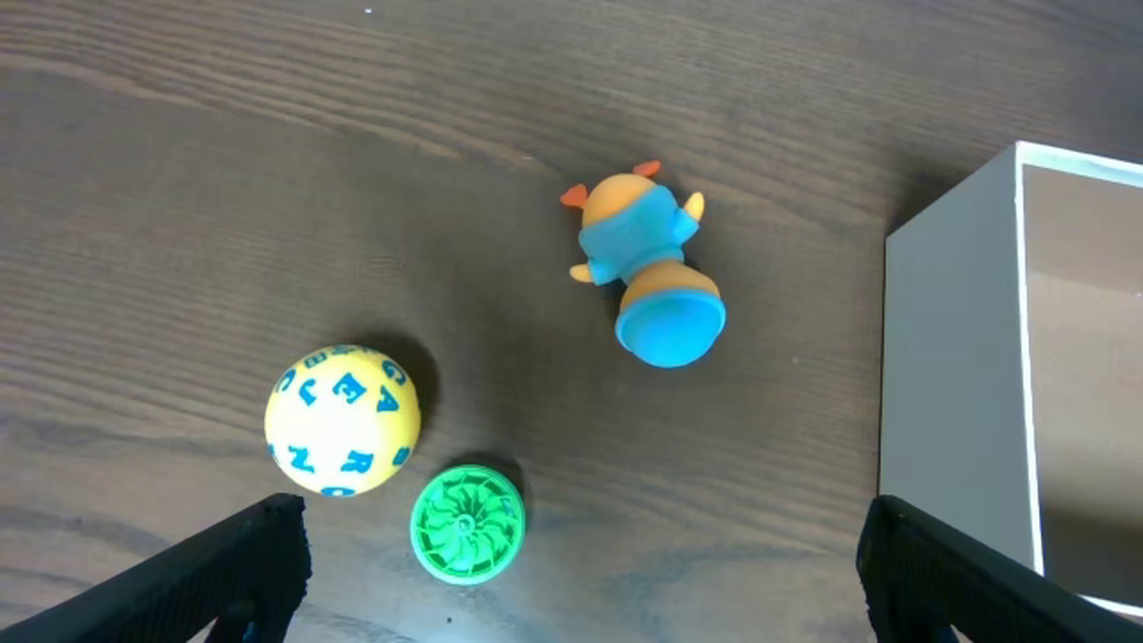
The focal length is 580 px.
<question>If one sentence says the yellow lettered ball is not left of centre and another says the yellow lettered ball is not right of centre, which sentence is wrong, the second or the first?</question>
<answer>The first.</answer>
<question>Which side should I shove the yellow lettered ball from, left or right, so it slides out of the frame across the closer side edge?</question>
<answer>Right.</answer>
<question>With y pointing up, when moving the mouse from the green disc to the yellow lettered ball, is the vertical offset negative or positive?</question>
<answer>Positive.</answer>
